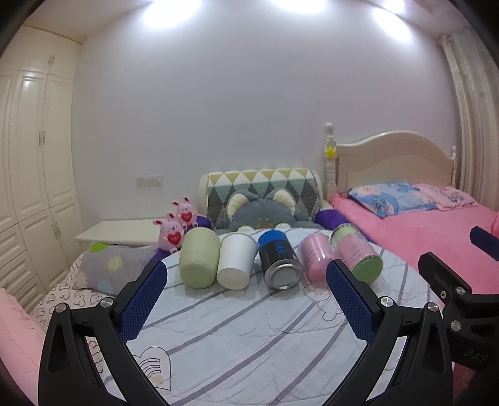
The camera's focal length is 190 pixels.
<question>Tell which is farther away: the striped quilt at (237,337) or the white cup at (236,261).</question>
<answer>Looking at the striped quilt at (237,337) and the white cup at (236,261), the one further back is the white cup.</answer>
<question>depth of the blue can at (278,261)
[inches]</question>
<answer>The blue can at (278,261) lies at roughly 10.9in from the camera.</answer>
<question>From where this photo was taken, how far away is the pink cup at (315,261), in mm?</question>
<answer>The estimated depth of the pink cup at (315,261) from the camera is 281mm.</answer>
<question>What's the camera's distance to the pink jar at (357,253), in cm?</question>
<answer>Measured from the camera, the pink jar at (357,253) is 26.1cm away.</answer>
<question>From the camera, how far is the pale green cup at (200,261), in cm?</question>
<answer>The range from the camera to the pale green cup at (200,261) is 29.1cm.</answer>
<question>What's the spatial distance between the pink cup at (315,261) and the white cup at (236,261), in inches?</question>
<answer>The 3D distance between the pink cup at (315,261) and the white cup at (236,261) comes to 4.9in.</answer>
